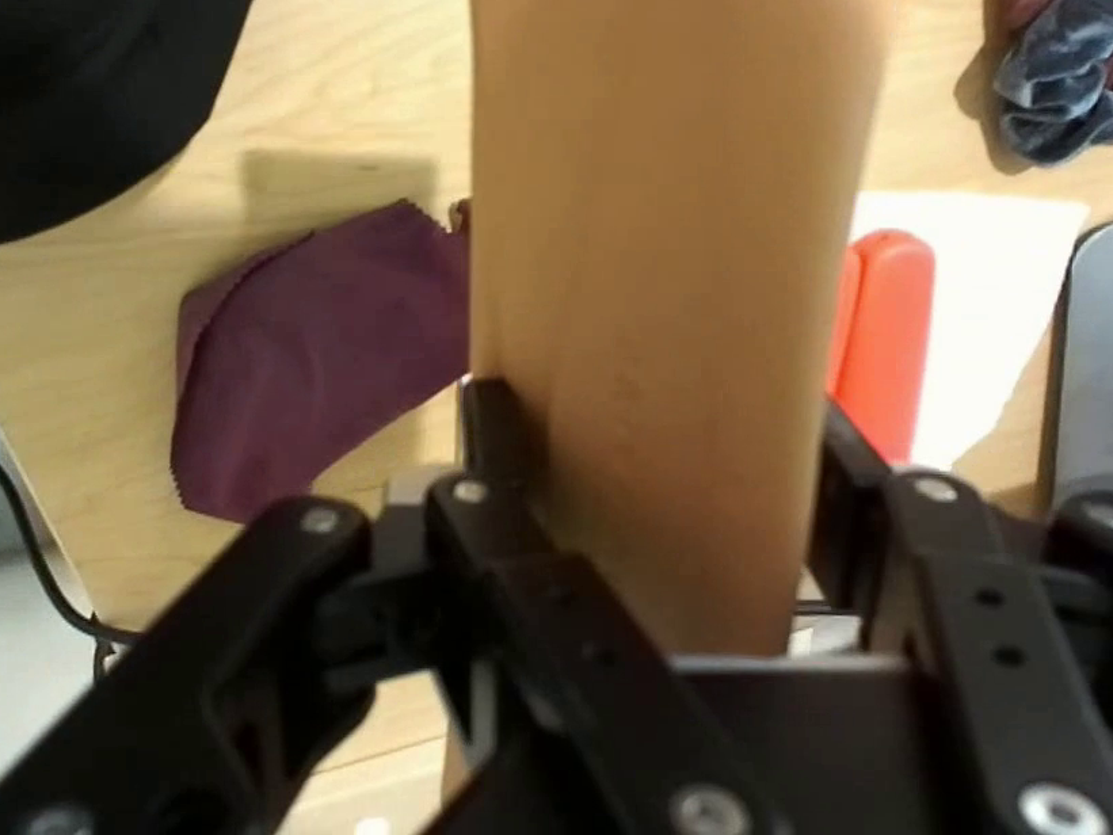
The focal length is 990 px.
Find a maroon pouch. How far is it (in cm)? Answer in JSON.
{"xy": [327, 331], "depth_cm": 34.8}
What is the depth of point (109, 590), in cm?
43.0
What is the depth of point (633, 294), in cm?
12.8
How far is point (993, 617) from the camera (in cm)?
9.5
